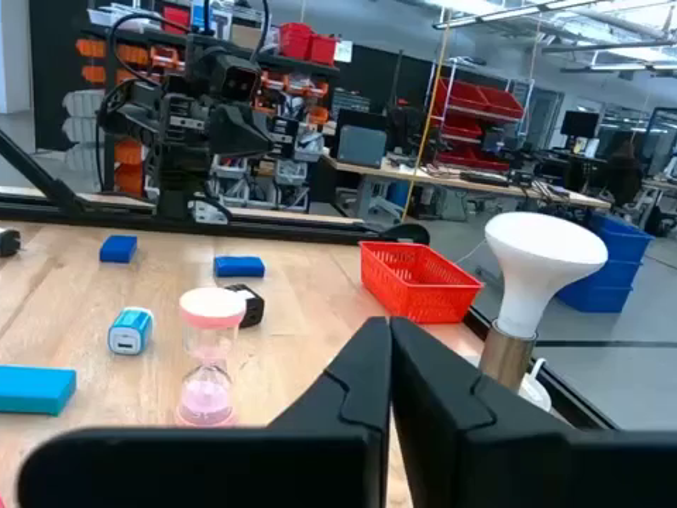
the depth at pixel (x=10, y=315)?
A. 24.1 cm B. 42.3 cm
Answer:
B. 42.3 cm
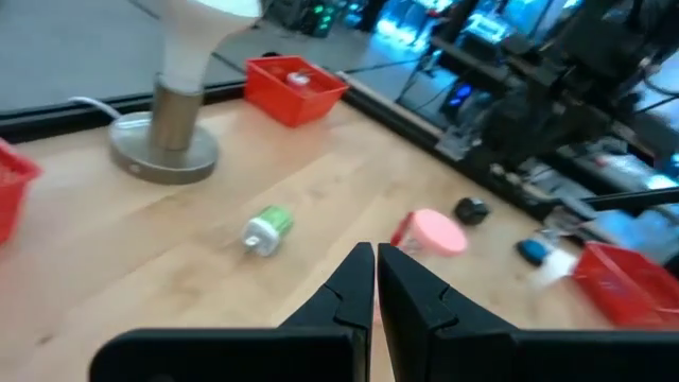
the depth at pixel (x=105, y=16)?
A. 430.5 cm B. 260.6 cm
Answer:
B. 260.6 cm
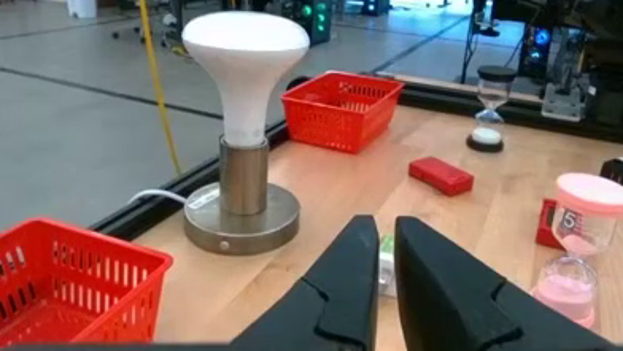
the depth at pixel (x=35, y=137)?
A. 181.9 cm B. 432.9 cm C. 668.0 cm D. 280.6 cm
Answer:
D. 280.6 cm
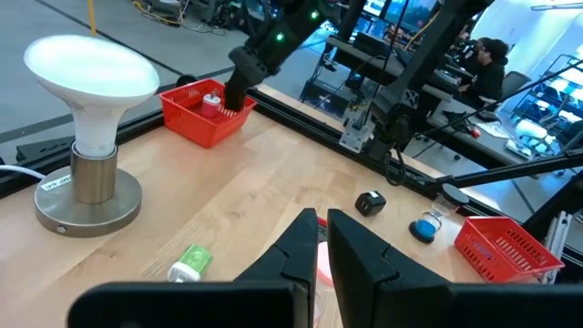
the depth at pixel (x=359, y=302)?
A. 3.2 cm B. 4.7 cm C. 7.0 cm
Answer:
C. 7.0 cm
